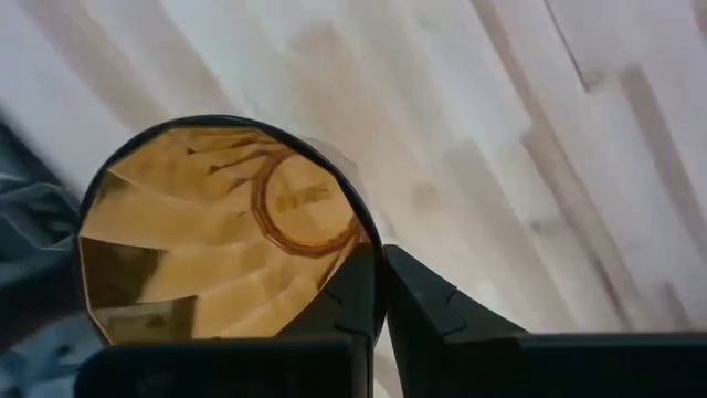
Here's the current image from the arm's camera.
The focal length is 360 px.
From the camera's viewpoint, the closer of point column 271, row 77 and point column 262, row 223 is point column 262, row 223.
Point column 647, row 55 lies at a distance from point column 599, row 55 of about 35 mm.
The depth of point column 73, row 158 is 263 mm.
The photo places point column 346, row 70 at a depth of 252 mm.
Point column 647, row 55 is at a depth of 254 mm.
